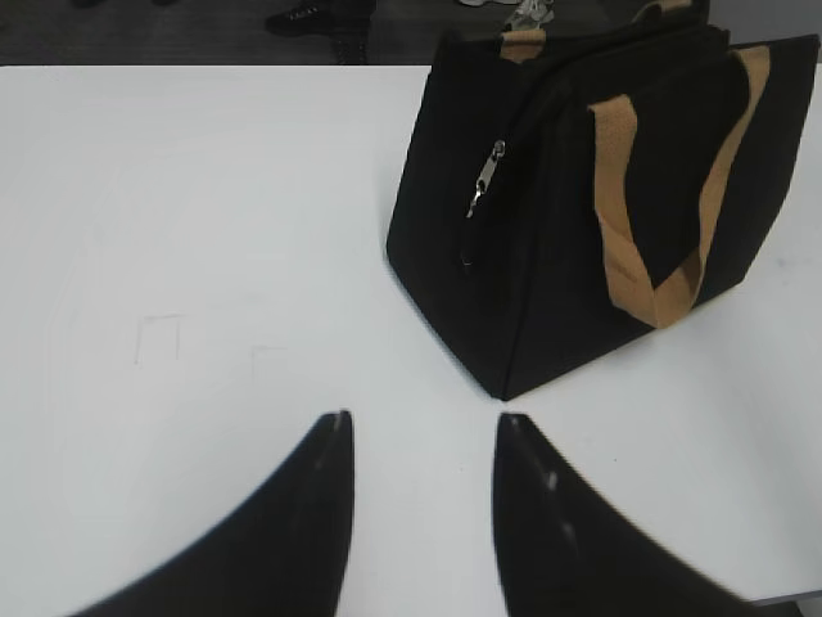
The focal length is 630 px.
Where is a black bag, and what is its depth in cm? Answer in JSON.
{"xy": [565, 232], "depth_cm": 31.9}
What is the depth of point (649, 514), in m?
0.362
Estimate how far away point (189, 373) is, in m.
0.416
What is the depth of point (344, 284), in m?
0.471
